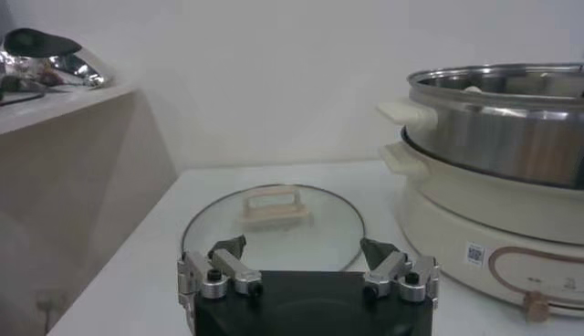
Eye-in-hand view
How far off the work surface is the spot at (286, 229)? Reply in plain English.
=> It's 0 millimetres up.
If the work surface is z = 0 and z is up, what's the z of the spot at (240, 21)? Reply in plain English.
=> It's 302 millimetres up.
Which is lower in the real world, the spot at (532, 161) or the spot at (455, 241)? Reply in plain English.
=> It's the spot at (455, 241).
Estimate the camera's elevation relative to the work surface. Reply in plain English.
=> The camera is at 275 millimetres.
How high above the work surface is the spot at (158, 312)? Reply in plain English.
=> Its height is 0 millimetres.
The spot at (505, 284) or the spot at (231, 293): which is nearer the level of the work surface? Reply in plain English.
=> It's the spot at (505, 284).
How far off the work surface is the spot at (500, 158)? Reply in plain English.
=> It's 164 millimetres up.
